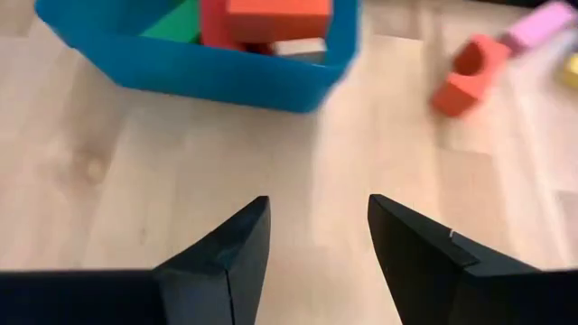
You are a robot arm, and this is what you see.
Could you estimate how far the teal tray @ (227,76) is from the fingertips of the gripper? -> It measures 116 mm.
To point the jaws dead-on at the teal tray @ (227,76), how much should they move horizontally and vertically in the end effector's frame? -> In gripper coordinates, pointing the fingers straight at the teal tray @ (227,76) calls for a shift of 49 mm to the left and 40 mm up.
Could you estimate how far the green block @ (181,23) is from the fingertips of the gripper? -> It measures 176 mm.
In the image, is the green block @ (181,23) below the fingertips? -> No.
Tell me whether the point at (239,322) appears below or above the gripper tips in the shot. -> In the shot, the point at (239,322) is below the gripper tips.
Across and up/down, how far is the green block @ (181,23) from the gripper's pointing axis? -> It's 87 mm to the left and 75 mm up.
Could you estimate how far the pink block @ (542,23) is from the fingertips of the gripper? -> It measures 304 mm.
